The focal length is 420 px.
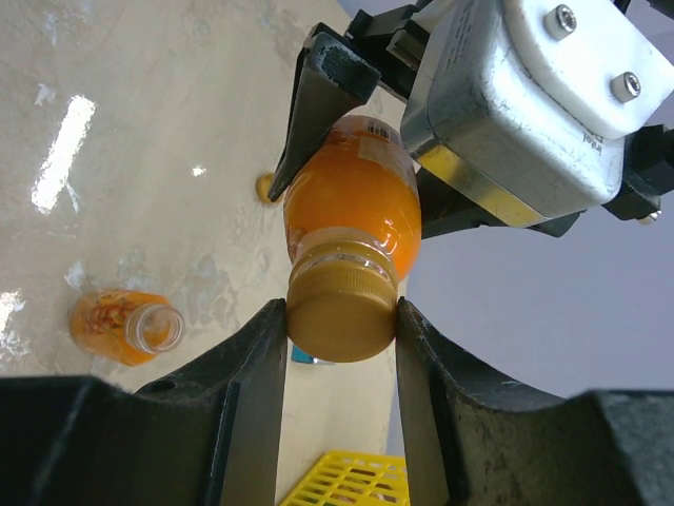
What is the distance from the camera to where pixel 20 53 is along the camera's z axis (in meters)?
0.347

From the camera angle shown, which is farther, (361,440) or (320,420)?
(361,440)

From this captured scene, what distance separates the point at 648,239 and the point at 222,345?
27.62 inches

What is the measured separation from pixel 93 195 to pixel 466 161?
0.401 m

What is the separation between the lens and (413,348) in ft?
0.335

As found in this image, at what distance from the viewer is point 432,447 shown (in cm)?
7.9

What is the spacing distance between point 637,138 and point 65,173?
424 mm

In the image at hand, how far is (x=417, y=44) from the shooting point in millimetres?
125

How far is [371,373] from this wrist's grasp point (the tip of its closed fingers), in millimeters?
591

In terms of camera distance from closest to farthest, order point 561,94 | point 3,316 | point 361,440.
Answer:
point 561,94, point 3,316, point 361,440

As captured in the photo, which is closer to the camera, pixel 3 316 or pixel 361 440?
pixel 3 316

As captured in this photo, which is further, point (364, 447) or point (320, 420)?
point (364, 447)

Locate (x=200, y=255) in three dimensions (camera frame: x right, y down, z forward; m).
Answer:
(-0.164, -0.004, 0.469)

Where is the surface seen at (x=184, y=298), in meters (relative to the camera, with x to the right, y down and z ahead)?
(-0.176, 0.043, 0.452)

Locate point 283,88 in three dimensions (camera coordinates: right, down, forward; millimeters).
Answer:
(-87, -242, 583)

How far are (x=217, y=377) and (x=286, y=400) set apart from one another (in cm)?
51.2

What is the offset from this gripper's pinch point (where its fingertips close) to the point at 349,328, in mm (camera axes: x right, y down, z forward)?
(3, 5, -12)

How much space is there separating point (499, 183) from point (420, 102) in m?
0.024

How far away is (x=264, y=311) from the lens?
0.430ft

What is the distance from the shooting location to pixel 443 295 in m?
0.774

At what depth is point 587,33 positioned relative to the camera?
0.256 feet

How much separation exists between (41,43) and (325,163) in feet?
1.154

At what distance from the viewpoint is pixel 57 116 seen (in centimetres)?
36.6

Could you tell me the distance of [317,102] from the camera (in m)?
0.151

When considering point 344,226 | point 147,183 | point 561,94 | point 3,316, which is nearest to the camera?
point 561,94

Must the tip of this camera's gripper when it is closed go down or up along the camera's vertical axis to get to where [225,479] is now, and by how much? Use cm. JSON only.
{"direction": "down", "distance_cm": 1.7}

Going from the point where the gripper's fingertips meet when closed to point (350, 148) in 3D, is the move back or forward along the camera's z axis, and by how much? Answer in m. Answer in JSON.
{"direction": "forward", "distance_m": 0.030}
